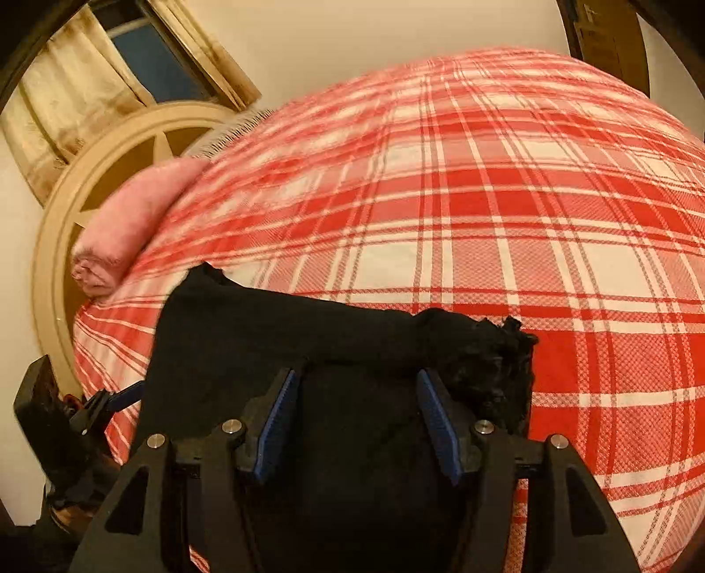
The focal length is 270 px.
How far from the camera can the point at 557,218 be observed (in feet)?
0.491

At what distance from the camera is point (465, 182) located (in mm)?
208

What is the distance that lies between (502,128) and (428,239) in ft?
0.704

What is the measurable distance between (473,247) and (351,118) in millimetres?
471

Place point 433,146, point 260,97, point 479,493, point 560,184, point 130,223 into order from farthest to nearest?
point 260,97
point 130,223
point 433,146
point 560,184
point 479,493

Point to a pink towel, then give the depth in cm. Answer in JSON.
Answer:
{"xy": [132, 221], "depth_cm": 56.6}

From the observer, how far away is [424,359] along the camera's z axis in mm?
125

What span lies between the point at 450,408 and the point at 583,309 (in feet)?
0.343

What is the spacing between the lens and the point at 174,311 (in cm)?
22.3

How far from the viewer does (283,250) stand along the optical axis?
268mm

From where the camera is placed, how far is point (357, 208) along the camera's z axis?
0.825 feet

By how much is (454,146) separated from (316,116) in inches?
20.74

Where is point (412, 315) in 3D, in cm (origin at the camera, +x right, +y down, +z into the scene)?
(3.2, 0.7, 14.8)

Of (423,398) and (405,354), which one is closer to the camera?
(423,398)

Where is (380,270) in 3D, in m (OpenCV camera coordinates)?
(0.019, -0.023, 0.189)

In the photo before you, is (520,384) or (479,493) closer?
(479,493)

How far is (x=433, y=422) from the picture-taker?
9.1cm

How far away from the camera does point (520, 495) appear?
0.080 metres
